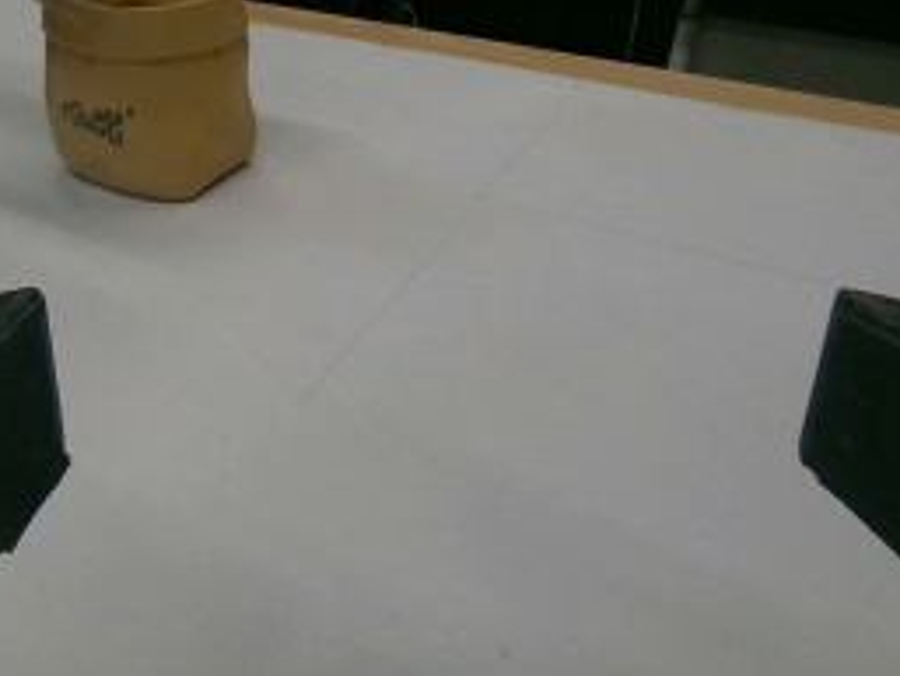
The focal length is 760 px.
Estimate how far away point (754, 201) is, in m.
0.302
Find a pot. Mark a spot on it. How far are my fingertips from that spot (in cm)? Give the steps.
Where the fingertips would meet: pixel (426, 338), depth ≈ 11.2 cm
Pot: pixel (148, 82), depth ≈ 27.4 cm
Ahead = object depth - fingertip depth = 27.4 - 11.2 = 16.2 cm
Right of the fingertips ≈ -8.7 cm
Down from the fingertips ≈ -8.3 cm
Distance = sqrt(ahead^2 + right^2 + down^2) = sqrt(16.2^2 + (-8.7)^2 + (-8.3)^2) = 20.2 cm
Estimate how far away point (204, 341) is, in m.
0.233
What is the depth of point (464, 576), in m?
0.168
